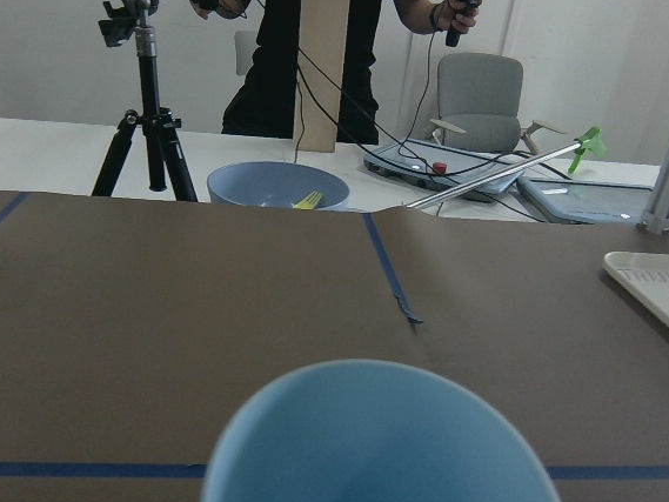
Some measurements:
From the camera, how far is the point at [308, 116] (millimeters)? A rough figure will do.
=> Estimated at 1201 mm.
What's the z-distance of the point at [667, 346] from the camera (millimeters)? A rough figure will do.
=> Somewhere near 479 mm.
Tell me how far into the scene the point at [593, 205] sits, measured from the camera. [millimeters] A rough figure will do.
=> Estimated at 1032 mm.
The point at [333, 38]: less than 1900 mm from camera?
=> yep
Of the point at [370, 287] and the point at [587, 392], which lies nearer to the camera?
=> The point at [587, 392], by the look of it.
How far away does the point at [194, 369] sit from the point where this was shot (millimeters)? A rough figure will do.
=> The camera is 384 mm from the point at [194, 369].
